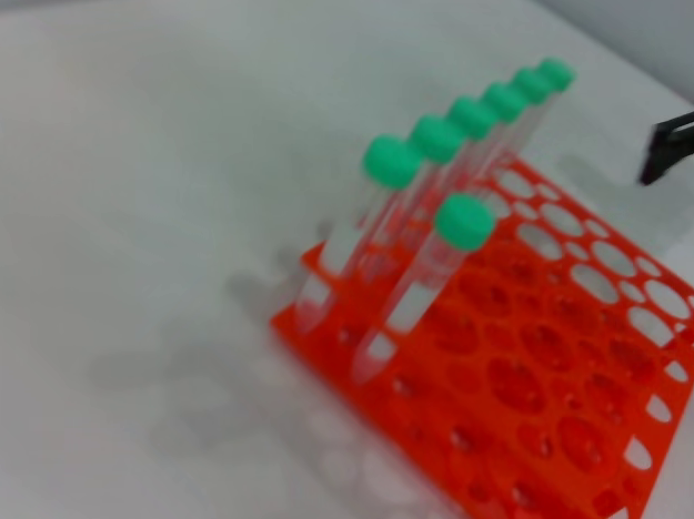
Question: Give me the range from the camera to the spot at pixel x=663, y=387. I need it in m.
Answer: About 0.327m

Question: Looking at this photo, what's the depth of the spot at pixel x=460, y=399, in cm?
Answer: About 26.0cm

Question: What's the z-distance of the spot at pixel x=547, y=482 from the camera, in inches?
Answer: About 10.1in

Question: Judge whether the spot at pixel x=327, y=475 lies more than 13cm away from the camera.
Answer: Yes

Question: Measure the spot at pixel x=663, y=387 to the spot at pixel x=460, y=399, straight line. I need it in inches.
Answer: About 5.0in

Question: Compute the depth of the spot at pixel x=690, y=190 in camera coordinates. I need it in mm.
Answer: About 637mm

